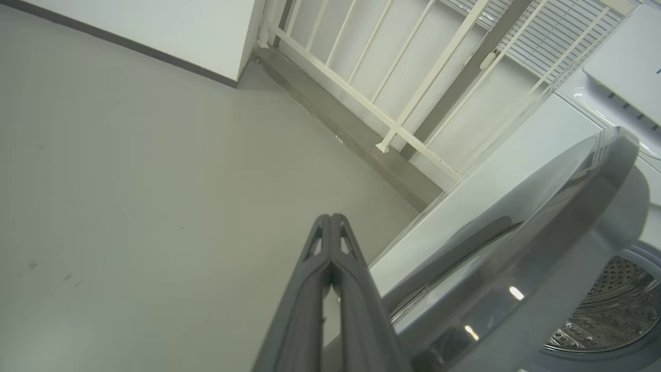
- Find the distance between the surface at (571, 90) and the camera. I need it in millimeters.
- It's 400 millimeters away.
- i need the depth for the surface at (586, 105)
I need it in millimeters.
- Approximately 397 millimeters.
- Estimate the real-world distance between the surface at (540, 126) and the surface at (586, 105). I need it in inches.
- Around 2.8 inches, point to point.
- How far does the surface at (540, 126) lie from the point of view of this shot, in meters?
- It's about 0.434 meters away.
